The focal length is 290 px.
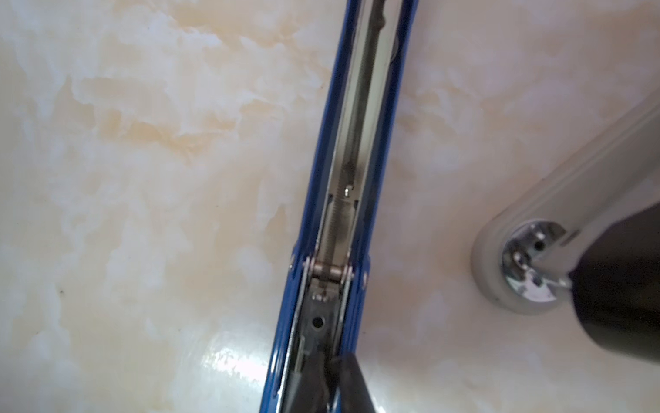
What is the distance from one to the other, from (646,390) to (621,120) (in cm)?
10.0

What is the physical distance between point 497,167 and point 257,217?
10.1 centimetres

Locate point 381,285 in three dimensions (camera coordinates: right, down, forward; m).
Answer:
(0.021, 0.031, 0.122)

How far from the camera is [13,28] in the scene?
132 millimetres

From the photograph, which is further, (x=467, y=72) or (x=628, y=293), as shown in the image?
(x=467, y=72)

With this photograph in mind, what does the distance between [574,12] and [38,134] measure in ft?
0.768

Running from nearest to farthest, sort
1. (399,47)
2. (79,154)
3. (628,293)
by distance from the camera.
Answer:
(628,293), (399,47), (79,154)

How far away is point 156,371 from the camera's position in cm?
13.0

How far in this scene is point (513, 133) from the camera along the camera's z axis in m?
0.118

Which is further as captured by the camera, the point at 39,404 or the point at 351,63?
the point at 39,404

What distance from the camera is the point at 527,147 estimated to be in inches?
4.62

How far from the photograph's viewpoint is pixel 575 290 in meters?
0.073

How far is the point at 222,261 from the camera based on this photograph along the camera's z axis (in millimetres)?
127

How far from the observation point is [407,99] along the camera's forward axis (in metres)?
0.120

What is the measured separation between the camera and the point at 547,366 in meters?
0.118

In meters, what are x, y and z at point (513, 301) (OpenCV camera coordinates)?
(0.071, 0.034, 0.113)

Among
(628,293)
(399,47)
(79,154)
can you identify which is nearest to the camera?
(628,293)

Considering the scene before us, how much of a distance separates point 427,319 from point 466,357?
0.021 meters

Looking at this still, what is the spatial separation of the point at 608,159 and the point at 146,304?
0.656 ft

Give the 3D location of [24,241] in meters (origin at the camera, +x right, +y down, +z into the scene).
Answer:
(-0.140, 0.015, 0.133)

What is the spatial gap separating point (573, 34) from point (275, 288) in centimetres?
15.5

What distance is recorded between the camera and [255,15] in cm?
12.4

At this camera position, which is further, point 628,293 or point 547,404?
point 547,404
